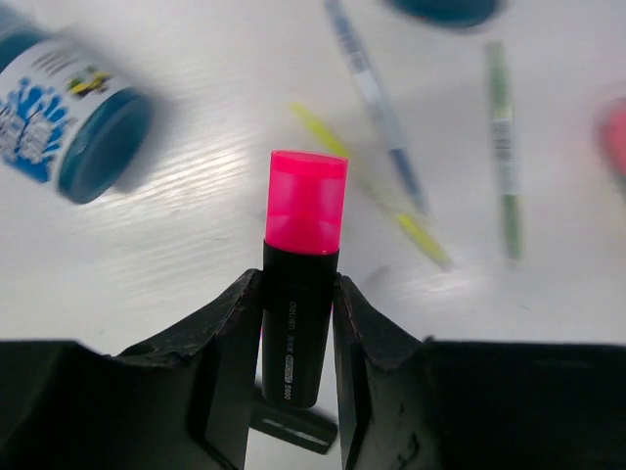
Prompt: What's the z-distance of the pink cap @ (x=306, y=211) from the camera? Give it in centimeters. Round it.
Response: 13 centimetres

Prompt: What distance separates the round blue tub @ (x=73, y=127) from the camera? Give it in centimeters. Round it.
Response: 16 centimetres

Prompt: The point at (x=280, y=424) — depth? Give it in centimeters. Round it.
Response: 25 centimetres

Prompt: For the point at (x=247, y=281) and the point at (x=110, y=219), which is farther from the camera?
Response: the point at (x=110, y=219)

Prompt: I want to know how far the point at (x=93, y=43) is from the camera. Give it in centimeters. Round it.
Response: 21 centimetres

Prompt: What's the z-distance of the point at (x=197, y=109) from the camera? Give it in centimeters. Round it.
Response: 22 centimetres

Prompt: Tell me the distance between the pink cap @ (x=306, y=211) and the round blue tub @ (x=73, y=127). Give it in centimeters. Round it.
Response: 11 centimetres

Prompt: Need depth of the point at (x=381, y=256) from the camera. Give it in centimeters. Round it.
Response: 25 centimetres

